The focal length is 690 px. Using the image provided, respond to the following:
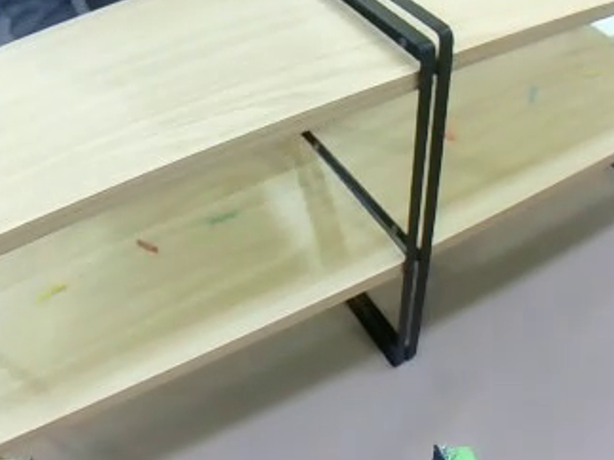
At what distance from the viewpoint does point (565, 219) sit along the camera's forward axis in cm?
77.9

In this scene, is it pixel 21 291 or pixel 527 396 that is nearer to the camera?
pixel 21 291

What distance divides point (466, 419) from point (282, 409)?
0.572 feet

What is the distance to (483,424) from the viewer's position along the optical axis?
0.615 m

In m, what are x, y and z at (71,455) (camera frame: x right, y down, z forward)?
(-0.220, 0.212, 0.600)

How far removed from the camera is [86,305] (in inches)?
20.68

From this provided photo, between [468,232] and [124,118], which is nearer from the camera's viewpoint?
[124,118]

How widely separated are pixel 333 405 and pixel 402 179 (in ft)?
0.717

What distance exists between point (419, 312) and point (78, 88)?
1.119 ft

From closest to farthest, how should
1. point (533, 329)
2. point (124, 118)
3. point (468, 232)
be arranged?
point (124, 118), point (468, 232), point (533, 329)

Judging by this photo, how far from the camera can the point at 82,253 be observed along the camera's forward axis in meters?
0.562

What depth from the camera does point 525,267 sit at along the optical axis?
735 millimetres

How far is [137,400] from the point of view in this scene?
642 millimetres

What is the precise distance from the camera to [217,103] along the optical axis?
1.307 feet

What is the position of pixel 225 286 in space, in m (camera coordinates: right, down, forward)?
(-0.063, 0.044, 0.534)

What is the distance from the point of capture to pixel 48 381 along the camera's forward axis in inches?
18.89

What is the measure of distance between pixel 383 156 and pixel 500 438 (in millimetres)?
280

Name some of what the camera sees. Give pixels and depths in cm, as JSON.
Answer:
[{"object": "shelves", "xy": [107, 107], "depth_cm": 40.1}]
